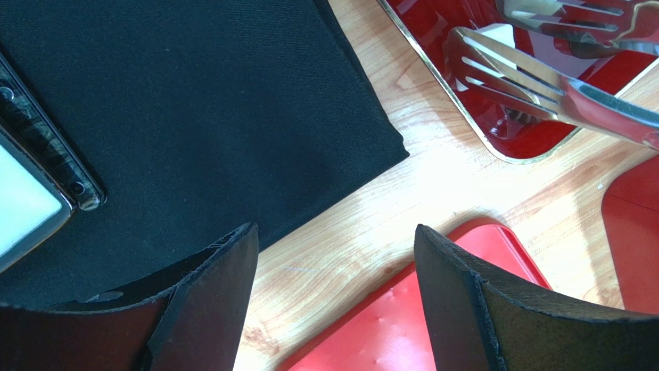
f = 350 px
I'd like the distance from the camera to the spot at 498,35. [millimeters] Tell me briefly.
Approximately 159 millimeters.
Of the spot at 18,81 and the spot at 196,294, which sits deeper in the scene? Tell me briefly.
The spot at 18,81 is further.
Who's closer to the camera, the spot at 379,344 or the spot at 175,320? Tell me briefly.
The spot at 175,320 is closer.
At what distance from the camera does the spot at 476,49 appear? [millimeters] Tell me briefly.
Somewhere near 149 millimeters.
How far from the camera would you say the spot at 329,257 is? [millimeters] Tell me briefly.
Around 205 millimeters.
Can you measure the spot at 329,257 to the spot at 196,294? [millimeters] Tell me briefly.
I get 127 millimeters.
